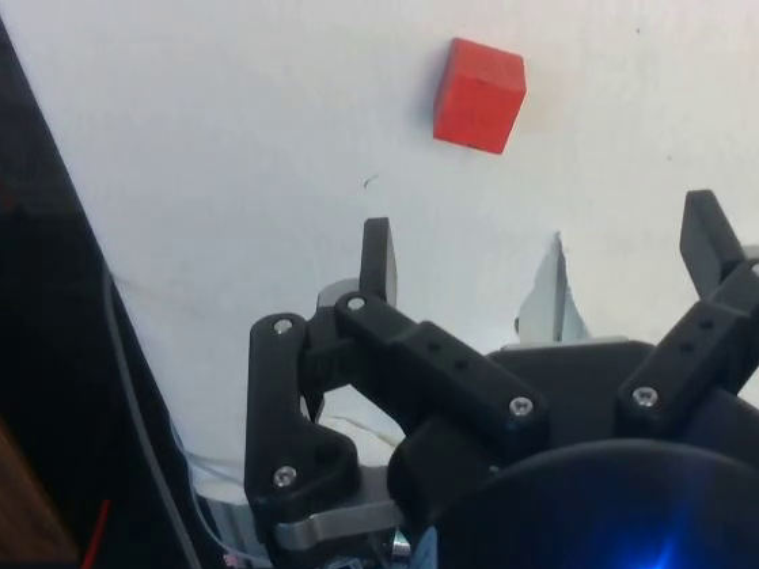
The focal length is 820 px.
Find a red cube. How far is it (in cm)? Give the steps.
Pixel: (482, 88)
Opposite edges: (467, 145), (494, 48)
Apparent span = √((494 - 467)² + (145 - 48)²) = 101 px
True span ≈ 6.5 cm
Depth = focal length × true span / apparent span = 820 × 6.5 / 101 = 52.8 cm
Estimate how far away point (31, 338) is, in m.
1.318
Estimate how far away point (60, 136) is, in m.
0.612
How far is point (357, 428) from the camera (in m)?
0.822
